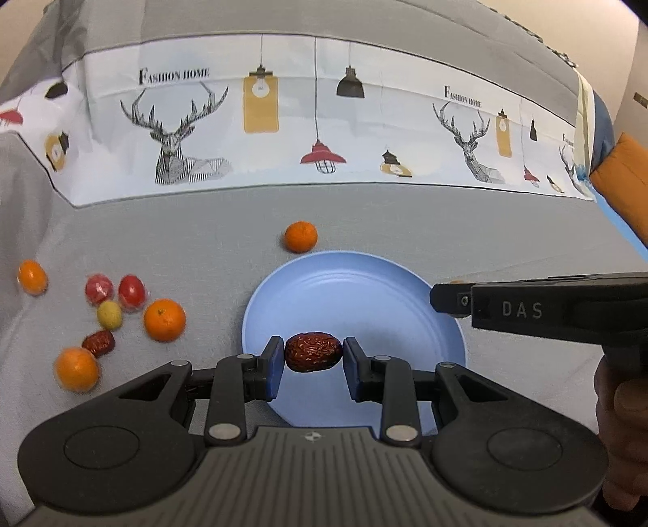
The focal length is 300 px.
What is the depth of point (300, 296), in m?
0.289
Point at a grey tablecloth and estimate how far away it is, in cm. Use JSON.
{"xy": [203, 227], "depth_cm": 35.0}
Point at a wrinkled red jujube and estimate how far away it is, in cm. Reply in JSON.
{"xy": [313, 351], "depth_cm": 13.4}
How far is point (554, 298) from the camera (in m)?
0.078
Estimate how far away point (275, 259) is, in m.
0.332
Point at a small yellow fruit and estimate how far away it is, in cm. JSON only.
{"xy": [109, 314], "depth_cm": 22.5}
